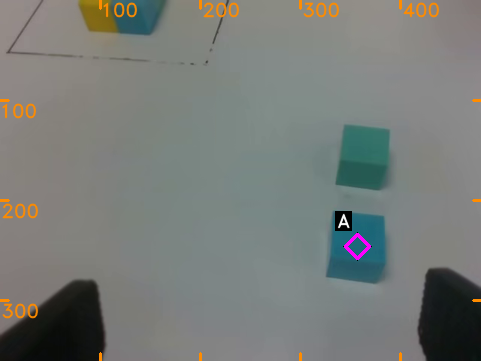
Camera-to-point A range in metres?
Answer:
About 0.339 meters.
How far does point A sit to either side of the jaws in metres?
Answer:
Right: 0.088 meters.
